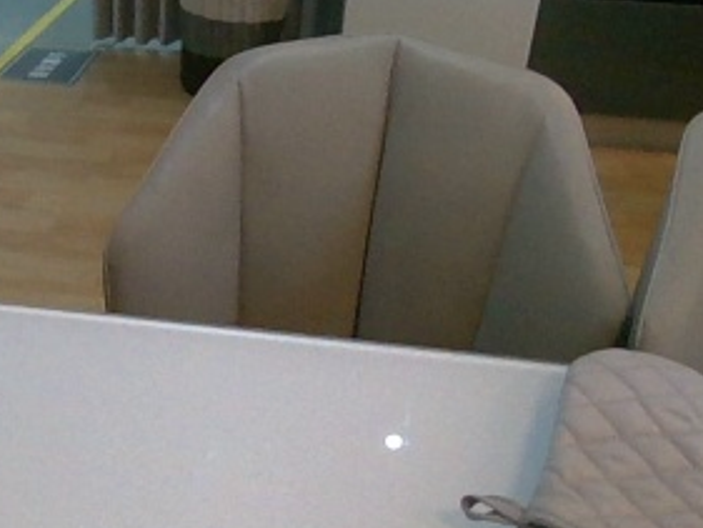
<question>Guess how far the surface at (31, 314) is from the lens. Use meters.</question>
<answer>About 0.810 meters from the camera.</answer>
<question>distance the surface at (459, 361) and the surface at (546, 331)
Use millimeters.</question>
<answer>It comes to 120 millimeters.</answer>
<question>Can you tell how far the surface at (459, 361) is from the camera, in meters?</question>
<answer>The depth is 0.806 meters.</answer>
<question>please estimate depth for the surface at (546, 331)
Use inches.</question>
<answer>Roughly 35.1 inches from the viewpoint.</answer>
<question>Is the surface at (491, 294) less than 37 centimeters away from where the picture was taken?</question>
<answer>no</answer>
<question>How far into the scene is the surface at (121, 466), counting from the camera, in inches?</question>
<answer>Approximately 25.2 inches.</answer>
